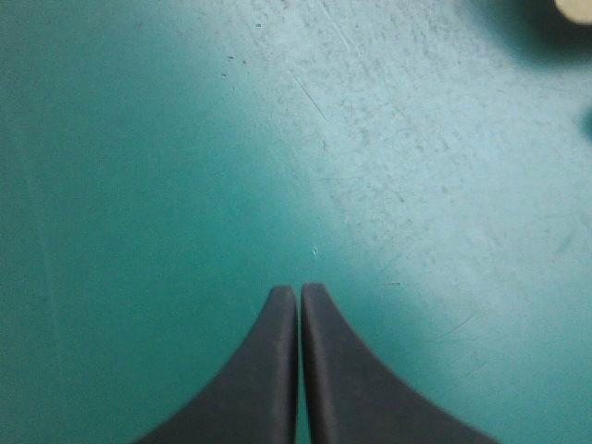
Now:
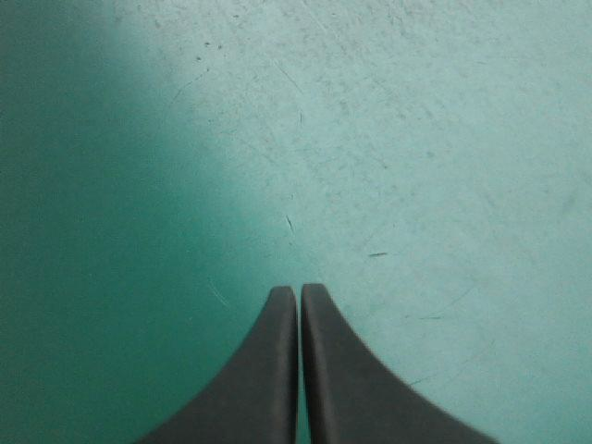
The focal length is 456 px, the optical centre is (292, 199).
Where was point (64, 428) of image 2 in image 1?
[143, 414]
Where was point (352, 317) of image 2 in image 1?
[369, 338]
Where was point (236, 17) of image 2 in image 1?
[258, 26]
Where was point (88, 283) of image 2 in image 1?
[146, 298]
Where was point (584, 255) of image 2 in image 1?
[571, 293]
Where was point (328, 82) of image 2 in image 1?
[350, 107]
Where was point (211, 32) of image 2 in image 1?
[233, 44]
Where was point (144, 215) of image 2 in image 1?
[187, 238]
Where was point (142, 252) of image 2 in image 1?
[189, 272]
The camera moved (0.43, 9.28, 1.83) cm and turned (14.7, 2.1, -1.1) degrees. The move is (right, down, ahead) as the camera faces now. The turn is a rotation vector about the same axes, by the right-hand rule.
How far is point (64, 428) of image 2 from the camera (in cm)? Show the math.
In image 1: (143, 414)
Lens distortion: small
Without the rotation = (143, 414) rotated by (-14.7, -2.1, 1.1) degrees = (89, 582)
Parallax in y = 582 − 428 = 154 px
Pixels from centre = 582 − 199 = 383 px
Depth = (focal length × move down − pixels from centre × move ahead) ÷ parallax = (456 × 9.28 − 383 × 1.83) ÷ 154 = (4231.68 − 700.89) ÷ 154 = 3530.79 ÷ 154 = 22.9 cm
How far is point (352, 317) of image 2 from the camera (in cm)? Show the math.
In image 1: (369, 338)
Lens distortion: small
Without the rotation = (369, 338) rotated by (-14.7, -2.1, 1.1) degrees = (356, 480)
Parallax in y = 480 − 317 = 163 px
Pixels from centre = 480 − 199 = 281 px
Depth = (focal length × move down − pixels from centre × move ahead) ÷ parallax = (456 × 9.28 − 281 × 1.83) ÷ 163 = (4231.68 − 514.23) ÷ 163 = 3717.45 ÷ 163 = 22.8 cm
